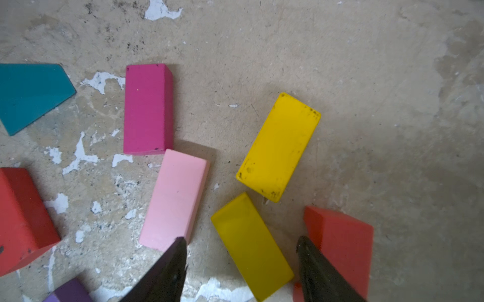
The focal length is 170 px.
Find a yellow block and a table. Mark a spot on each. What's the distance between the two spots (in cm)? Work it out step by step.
Yellow block: pixel (251, 246), depth: about 11.0 cm
Table: pixel (392, 78), depth: about 13.7 cm
Offset across the image: about 16.1 cm
Depth offset = 13.7 - 11.0 = 2.7 cm
Straight-line distance = sqrt(offset across the image^2 + depth offset^2) = sqrt(16.1^2 + 2.7^2) = 16.3 cm
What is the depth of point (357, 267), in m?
0.093
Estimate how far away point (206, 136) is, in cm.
13.2
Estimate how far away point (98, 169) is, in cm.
12.9
